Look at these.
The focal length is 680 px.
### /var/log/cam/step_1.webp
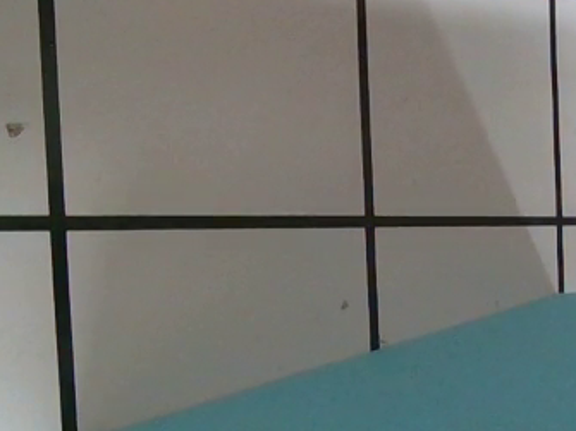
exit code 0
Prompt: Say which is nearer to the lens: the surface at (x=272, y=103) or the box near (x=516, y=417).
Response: the box near (x=516, y=417)

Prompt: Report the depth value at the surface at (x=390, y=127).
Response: 24.2cm

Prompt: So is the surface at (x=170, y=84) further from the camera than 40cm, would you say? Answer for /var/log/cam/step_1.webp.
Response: nope

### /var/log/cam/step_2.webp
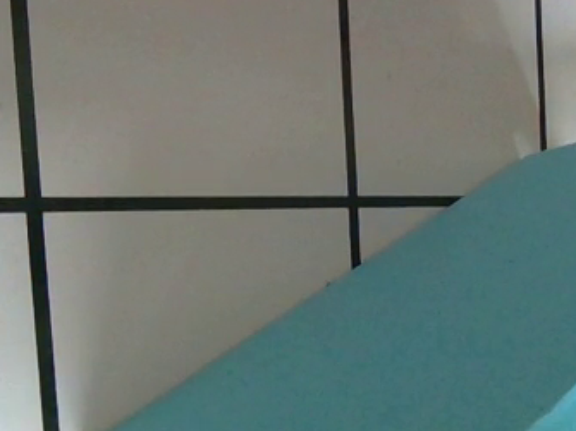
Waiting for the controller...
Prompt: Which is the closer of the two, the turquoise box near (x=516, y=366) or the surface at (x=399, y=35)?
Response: the turquoise box near (x=516, y=366)

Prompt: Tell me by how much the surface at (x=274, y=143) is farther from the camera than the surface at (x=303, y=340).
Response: 3.6cm

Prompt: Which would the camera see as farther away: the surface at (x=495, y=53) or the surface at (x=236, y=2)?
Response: the surface at (x=495, y=53)

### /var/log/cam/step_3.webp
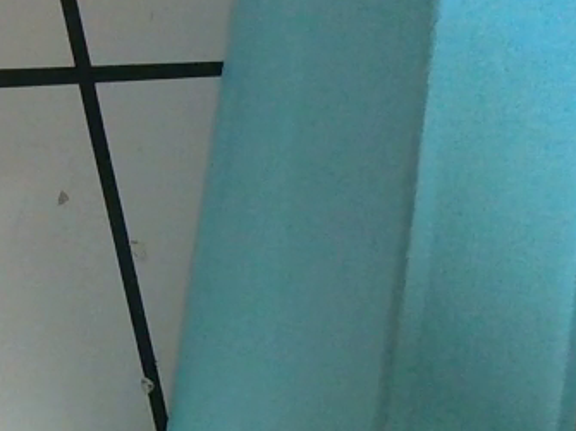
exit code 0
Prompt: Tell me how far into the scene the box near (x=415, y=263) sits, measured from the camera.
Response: 7.1cm

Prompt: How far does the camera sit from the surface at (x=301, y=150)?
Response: 11.6cm

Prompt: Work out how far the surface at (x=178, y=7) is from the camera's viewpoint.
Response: 19.1cm

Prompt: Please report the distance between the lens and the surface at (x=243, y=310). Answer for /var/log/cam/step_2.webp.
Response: 21.1cm

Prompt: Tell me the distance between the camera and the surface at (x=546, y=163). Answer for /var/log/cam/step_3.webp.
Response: 7.5cm

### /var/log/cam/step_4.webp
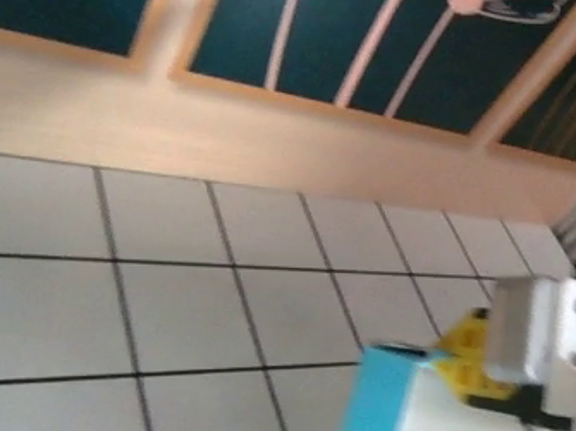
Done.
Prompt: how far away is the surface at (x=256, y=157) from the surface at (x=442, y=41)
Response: 19.4cm

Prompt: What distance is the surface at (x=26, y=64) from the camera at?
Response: 50.8cm

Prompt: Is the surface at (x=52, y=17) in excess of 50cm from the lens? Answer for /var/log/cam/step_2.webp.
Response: nope

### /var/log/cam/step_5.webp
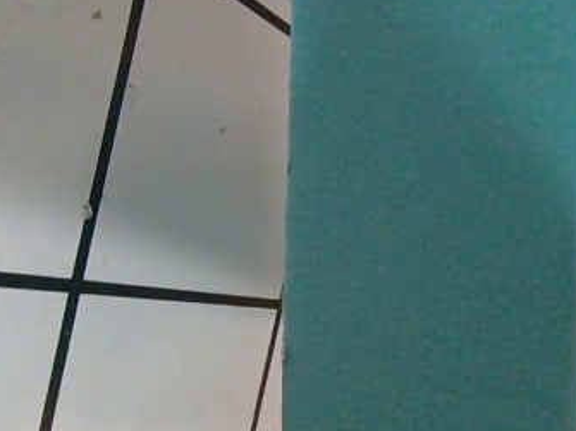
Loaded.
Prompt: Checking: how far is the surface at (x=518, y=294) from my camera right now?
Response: 5.9cm

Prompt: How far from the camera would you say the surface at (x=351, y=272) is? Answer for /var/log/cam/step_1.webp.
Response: 22.9cm

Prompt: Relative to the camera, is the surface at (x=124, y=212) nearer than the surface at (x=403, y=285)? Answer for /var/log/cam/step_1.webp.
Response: yep

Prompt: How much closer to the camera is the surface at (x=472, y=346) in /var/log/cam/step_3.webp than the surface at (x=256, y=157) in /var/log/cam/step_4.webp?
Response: 56.9cm

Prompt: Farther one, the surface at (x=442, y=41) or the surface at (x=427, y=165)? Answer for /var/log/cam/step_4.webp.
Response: the surface at (x=427, y=165)

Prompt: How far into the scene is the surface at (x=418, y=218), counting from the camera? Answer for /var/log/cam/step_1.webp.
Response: 24.4cm

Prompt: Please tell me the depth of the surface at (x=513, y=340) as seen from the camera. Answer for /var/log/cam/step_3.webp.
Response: 7.2cm

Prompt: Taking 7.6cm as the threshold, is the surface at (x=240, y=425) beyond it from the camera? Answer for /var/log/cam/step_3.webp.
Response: yep

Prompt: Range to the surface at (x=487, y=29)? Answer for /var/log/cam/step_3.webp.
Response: 7.5cm

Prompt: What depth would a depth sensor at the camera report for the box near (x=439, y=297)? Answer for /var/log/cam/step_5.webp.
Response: 6.1cm

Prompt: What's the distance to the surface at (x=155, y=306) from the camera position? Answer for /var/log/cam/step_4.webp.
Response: 52.6cm

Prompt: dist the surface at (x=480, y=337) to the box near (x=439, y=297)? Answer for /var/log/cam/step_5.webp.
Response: 0.5cm

